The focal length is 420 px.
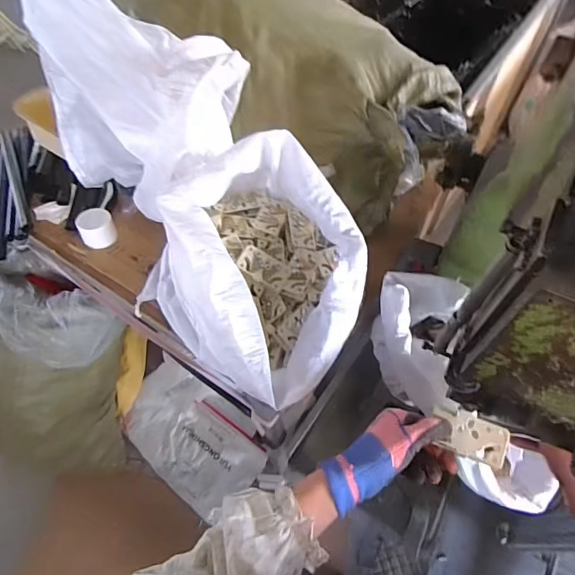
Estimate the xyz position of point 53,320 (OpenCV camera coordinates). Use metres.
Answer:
(-0.594, 0.082, 1.077)

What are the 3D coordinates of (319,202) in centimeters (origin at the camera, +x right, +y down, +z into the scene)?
(4.4, -11.8, 59.2)

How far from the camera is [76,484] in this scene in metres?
1.443

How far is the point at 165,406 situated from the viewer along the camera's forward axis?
1.540m

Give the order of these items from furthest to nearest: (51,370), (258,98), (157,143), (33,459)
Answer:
(33,459) → (51,370) → (258,98) → (157,143)

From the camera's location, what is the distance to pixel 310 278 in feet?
2.100

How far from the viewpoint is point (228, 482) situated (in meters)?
1.405

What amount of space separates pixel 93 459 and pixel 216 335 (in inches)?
40.88

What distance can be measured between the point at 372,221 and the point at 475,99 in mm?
500

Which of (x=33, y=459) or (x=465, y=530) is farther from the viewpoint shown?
(x=33, y=459)

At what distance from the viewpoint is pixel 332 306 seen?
55.7cm

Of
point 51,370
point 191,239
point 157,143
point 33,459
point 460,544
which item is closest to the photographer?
point 191,239

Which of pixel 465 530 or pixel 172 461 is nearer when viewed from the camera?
pixel 465 530

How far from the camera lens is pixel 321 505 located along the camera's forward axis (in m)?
0.417

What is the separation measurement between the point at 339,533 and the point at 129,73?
1.322 metres

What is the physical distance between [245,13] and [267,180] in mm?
349

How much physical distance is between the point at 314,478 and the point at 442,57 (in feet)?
5.373

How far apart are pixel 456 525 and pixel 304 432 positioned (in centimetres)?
52.5

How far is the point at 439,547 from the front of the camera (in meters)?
1.264

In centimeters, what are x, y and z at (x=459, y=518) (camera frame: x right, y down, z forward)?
(51.8, 69.8, 128.1)

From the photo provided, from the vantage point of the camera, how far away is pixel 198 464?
56.65 inches

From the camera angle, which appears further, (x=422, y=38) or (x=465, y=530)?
(x=422, y=38)

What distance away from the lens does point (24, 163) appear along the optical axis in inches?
36.91
